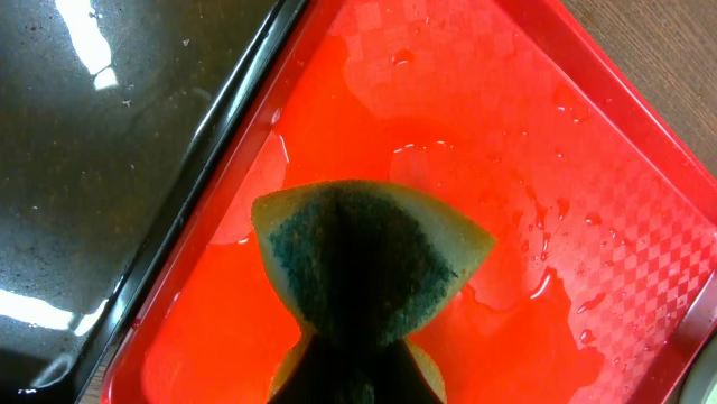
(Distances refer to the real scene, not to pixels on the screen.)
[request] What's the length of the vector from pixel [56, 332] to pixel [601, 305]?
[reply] 0.339 m
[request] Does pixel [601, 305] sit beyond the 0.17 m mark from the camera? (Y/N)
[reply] Y
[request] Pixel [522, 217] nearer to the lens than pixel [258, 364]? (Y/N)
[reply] N
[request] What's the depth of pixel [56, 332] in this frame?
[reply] 0.156 m
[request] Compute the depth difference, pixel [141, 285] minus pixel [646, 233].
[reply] -0.110 m
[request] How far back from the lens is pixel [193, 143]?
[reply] 0.156 m
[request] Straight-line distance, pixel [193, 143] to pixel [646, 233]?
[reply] 0.316 m
